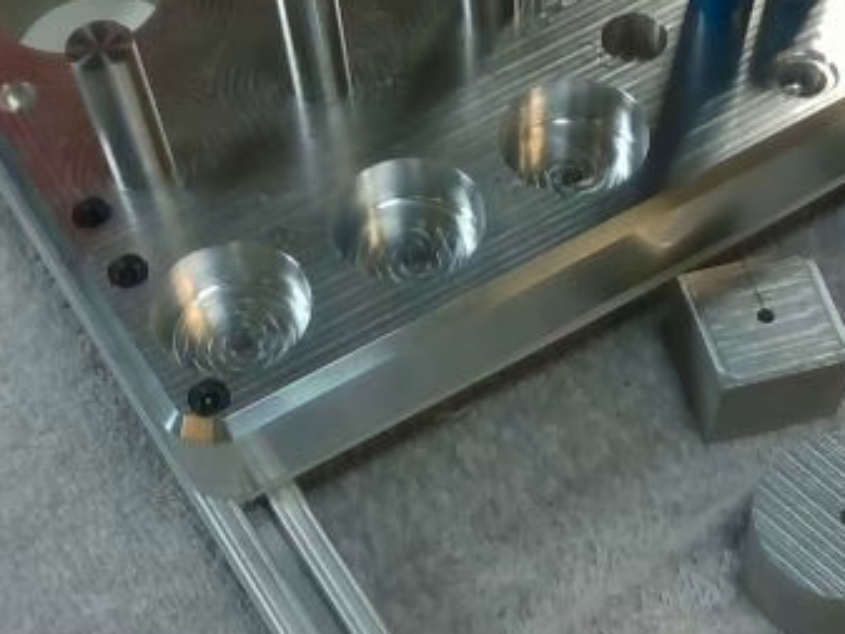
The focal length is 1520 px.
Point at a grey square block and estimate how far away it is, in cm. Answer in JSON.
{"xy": [763, 347], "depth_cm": 41.1}
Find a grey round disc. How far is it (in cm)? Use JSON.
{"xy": [838, 532], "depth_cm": 38.4}
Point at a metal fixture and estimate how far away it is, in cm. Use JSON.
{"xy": [430, 244], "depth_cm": 40.2}
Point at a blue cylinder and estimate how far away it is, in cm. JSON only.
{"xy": [728, 21], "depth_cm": 42.9}
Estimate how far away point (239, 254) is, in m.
0.39
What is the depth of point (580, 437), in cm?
43.1
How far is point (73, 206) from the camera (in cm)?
40.1
